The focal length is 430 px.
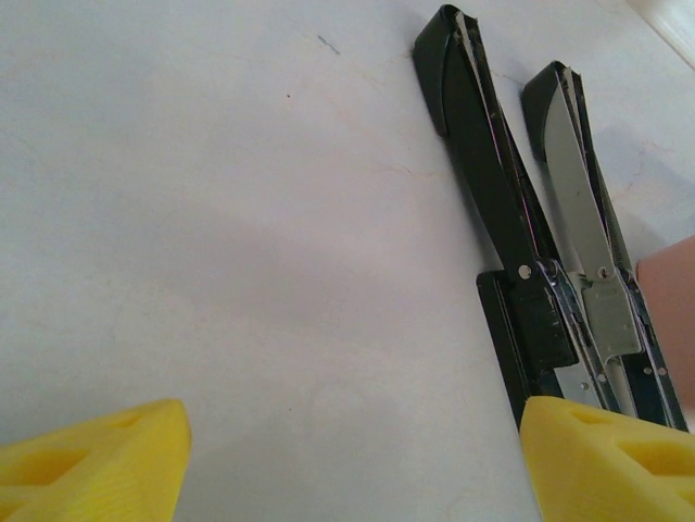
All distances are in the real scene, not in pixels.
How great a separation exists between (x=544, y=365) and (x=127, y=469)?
154mm

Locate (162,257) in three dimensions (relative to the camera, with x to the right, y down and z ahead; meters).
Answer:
(-0.055, -0.001, 0.125)

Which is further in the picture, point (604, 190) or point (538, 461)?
point (604, 190)

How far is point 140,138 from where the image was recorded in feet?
0.44

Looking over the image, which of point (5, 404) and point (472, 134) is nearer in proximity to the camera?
point (5, 404)

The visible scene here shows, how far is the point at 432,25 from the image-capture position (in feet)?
0.71

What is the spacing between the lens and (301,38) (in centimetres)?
18.7

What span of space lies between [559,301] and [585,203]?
0.09m

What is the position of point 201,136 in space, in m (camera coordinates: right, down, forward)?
(-0.050, -0.042, 0.145)

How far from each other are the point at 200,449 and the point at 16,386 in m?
0.05

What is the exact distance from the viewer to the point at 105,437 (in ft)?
0.24

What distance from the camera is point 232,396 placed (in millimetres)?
123

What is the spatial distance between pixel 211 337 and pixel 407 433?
76 mm

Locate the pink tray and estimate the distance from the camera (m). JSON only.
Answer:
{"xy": [668, 295], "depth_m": 0.255}

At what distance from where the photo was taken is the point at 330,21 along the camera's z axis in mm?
202

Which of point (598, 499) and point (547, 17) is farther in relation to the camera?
point (547, 17)

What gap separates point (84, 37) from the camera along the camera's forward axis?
135mm

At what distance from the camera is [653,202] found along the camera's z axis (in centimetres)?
34.0
